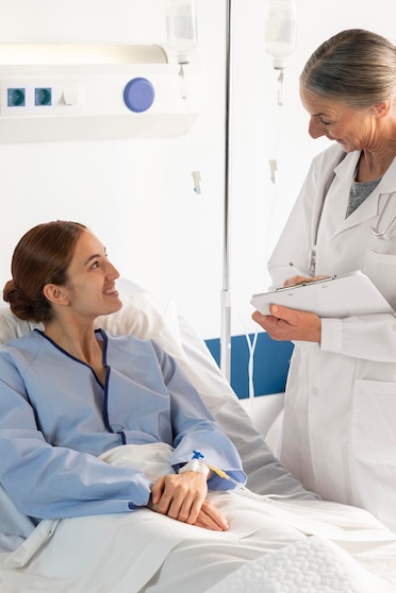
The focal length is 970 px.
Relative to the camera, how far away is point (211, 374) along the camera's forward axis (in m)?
2.70

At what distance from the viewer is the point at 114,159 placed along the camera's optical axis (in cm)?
307

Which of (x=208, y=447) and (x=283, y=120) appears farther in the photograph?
(x=283, y=120)

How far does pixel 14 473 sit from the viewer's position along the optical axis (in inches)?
82.4

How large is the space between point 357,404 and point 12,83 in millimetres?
1293

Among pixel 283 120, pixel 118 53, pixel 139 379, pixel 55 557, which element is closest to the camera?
pixel 55 557

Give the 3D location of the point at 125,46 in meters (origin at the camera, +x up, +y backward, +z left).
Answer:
(0.76, -2.95, 0.22)

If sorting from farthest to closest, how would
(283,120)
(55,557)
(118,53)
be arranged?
(283,120), (118,53), (55,557)

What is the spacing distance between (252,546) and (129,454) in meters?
0.45

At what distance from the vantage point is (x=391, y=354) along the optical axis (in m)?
2.17

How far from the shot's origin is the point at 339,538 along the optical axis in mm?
1969

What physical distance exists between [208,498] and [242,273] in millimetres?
1403

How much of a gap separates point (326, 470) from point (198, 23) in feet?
5.12

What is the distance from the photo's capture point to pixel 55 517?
2061mm

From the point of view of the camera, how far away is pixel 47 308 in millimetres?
2417

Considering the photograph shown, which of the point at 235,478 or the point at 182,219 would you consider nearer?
the point at 235,478

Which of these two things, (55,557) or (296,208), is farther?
(296,208)

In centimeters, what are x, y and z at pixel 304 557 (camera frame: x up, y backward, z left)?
(-46, -170, -19)

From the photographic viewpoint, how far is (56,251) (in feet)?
7.75

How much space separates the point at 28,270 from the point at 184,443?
1.88 ft

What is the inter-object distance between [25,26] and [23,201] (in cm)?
51

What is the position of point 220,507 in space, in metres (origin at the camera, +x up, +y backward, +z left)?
(-0.46, -2.12, -0.05)

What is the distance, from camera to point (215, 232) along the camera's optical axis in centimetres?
336
